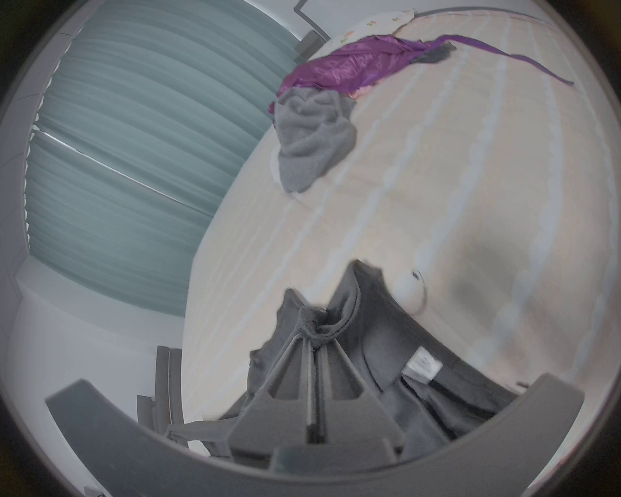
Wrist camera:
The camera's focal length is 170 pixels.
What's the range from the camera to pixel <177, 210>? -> 119.5 cm
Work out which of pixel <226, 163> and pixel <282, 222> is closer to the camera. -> Pixel <282, 222>
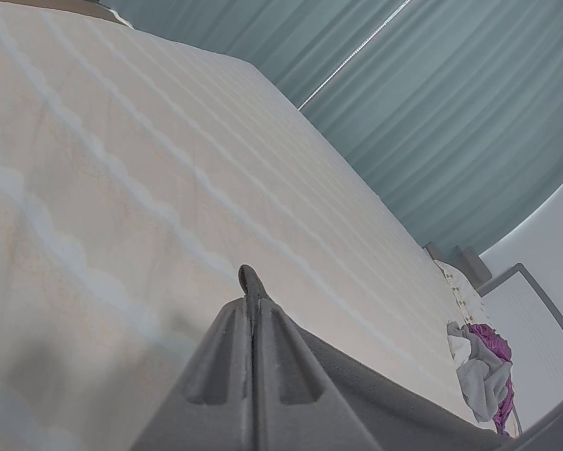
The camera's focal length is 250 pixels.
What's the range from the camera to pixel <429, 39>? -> 104.1 cm
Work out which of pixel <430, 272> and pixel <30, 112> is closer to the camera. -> Pixel <30, 112>
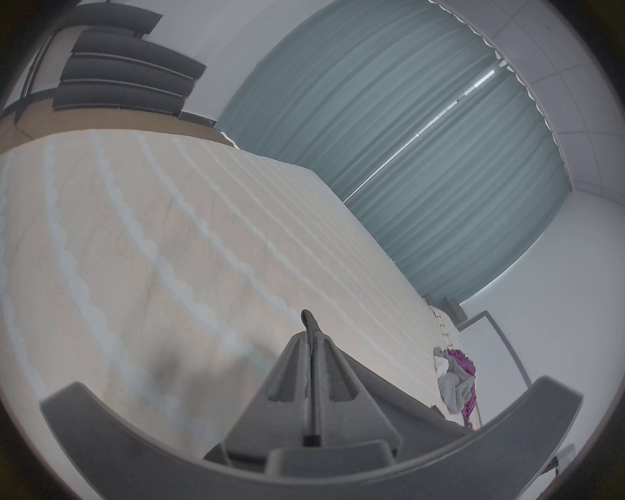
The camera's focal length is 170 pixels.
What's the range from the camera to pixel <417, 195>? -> 122.4 cm
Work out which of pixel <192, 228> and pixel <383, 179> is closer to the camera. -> Pixel <192, 228>
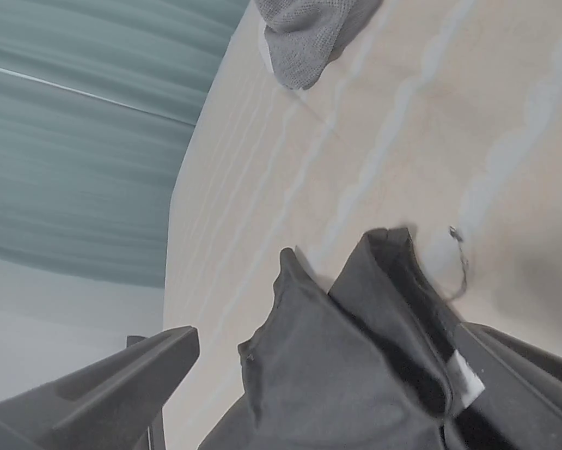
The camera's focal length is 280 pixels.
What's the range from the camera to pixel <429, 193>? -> 13.5 cm
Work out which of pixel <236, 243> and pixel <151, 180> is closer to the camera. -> Pixel <236, 243>
